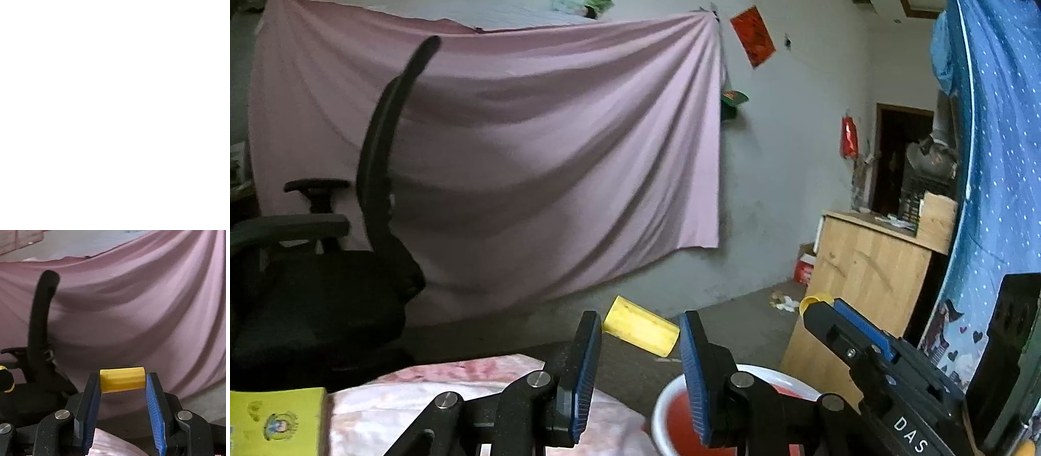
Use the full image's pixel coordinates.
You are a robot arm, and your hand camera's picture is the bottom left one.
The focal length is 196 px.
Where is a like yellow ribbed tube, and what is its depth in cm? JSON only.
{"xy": [122, 380], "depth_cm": 12.1}
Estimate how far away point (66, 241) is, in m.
1.130
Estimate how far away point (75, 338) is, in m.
1.048
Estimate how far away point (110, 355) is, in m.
1.057
